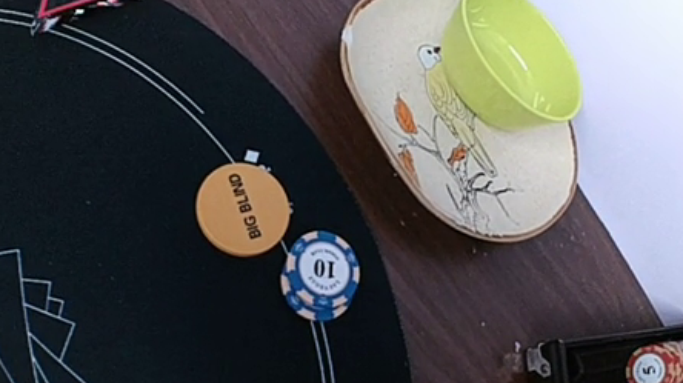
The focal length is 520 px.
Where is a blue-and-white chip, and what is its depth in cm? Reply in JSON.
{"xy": [320, 276], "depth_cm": 26.3}
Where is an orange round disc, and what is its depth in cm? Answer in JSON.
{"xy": [243, 208], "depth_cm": 25.2}
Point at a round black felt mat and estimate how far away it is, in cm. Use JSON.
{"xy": [120, 279], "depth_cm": 21.4}
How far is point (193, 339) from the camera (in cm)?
22.5
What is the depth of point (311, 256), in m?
0.264
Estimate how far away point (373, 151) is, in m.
0.312
